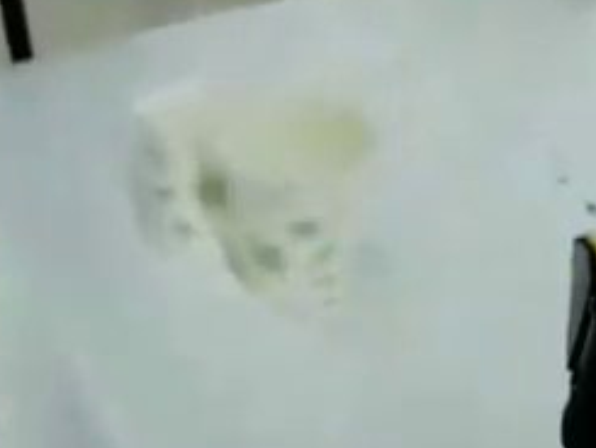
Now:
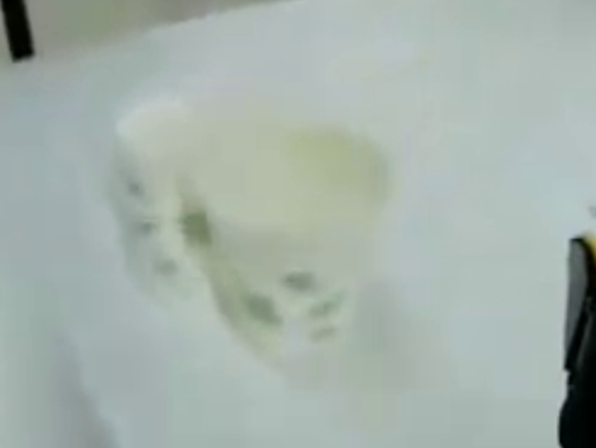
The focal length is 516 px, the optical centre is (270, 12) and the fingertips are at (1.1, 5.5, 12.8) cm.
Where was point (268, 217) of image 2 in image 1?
[274, 173]
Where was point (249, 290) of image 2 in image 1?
[259, 243]
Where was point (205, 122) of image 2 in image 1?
[215, 104]
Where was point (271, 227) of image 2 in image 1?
[280, 181]
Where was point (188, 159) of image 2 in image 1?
[204, 130]
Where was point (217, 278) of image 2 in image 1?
[230, 238]
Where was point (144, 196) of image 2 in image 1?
[163, 165]
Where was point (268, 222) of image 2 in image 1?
[278, 177]
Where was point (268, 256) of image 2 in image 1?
[277, 209]
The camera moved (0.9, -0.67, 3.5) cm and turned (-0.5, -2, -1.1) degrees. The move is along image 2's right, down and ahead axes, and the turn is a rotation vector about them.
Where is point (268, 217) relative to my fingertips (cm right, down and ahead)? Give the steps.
In image 1: (274, 173)
Lens distortion: too large to triangulate
Estimated depth ≈ 16.9 cm
Right of the camera ≈ -0.1 cm
Down from the camera ≈ 7.1 cm
Offset = (right, down, depth) - fingertips = (-0.1, 7.1, 16.9) - (1.1, 5.5, 12.8) = (-1.2, 1.6, 4.1) cm
Is that point where the fingertips would close? no
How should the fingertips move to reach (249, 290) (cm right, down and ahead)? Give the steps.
In image 1: (259, 243)
Lens distortion: too large to triangulate
Estimated depth ≈ 18.2 cm
Right of the camera ≈ -0.8 cm
Down from the camera ≈ 11.0 cm
Offset = (right, down, depth) - fingertips = (-0.8, 11.0, 18.2) - (1.1, 5.5, 12.8) = (-1.9, 5.5, 5.4) cm
Is that point where the fingertips would close? no
